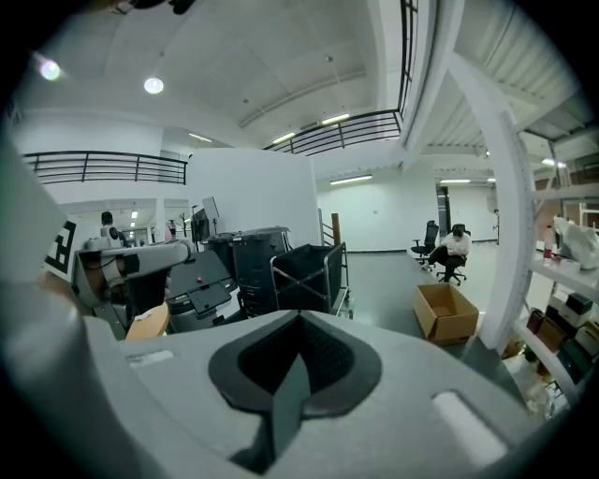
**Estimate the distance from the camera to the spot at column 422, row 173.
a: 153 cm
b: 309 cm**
b

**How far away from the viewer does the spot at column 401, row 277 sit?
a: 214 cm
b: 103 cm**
a

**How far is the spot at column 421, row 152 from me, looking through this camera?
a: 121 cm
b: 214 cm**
b

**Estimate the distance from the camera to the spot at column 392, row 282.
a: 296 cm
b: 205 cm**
b

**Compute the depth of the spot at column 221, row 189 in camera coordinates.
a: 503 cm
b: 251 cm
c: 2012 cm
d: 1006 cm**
b

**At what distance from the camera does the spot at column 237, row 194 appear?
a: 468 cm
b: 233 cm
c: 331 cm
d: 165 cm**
b

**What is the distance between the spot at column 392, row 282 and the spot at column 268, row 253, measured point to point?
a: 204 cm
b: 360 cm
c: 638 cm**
a

